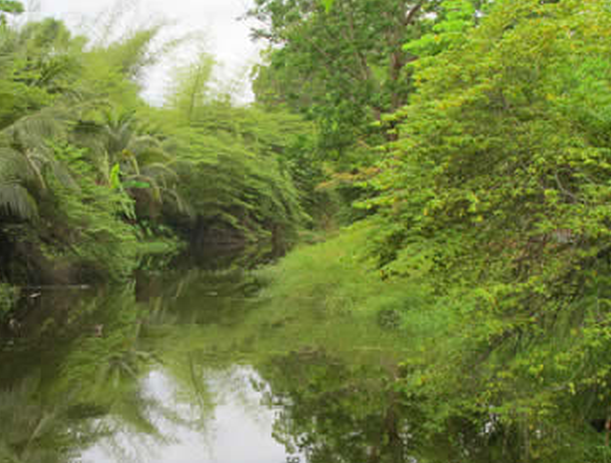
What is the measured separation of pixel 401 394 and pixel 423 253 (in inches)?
82.9

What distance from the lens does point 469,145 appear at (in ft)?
18.4

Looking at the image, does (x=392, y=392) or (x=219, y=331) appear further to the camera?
(x=219, y=331)

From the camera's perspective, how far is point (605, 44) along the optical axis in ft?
18.7

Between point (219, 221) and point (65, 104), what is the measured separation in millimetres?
18099

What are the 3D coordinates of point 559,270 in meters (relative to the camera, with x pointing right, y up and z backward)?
(1.66, -0.26, -5.26)

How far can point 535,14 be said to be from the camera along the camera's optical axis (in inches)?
263

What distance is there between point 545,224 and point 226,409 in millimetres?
3553

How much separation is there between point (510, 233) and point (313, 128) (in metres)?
21.3

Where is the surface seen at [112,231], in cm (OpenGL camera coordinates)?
(-468, 0, -1842)

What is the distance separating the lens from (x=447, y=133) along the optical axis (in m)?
5.78

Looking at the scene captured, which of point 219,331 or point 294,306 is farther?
point 294,306

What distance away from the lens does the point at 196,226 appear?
36.0 meters

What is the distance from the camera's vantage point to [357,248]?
8.37 meters

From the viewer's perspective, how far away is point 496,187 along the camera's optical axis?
18.1 feet

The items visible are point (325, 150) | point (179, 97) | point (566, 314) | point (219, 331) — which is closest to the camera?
point (566, 314)

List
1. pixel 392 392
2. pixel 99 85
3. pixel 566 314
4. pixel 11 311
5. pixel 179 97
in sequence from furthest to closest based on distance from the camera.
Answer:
pixel 179 97 > pixel 99 85 > pixel 11 311 > pixel 392 392 > pixel 566 314

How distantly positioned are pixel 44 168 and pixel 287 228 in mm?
19869

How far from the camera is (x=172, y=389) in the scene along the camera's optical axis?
809cm

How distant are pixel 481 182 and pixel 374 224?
168cm

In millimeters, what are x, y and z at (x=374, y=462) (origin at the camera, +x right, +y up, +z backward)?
(490, -1659, -5519)

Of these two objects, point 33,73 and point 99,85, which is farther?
point 99,85

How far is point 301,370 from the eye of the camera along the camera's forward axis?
29.3 ft
